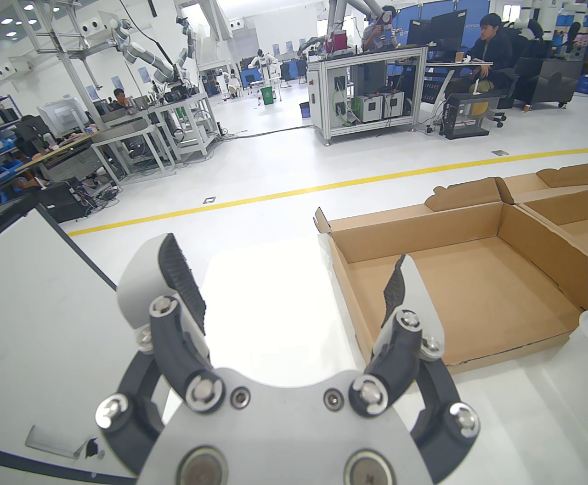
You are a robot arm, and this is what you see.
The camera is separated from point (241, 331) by 13.4 in.
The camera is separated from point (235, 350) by 12.6 in.
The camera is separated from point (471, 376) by 9.3 in.
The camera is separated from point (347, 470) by 1.9 in.
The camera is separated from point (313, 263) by 16.6 in.
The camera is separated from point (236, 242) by 67.2 in.
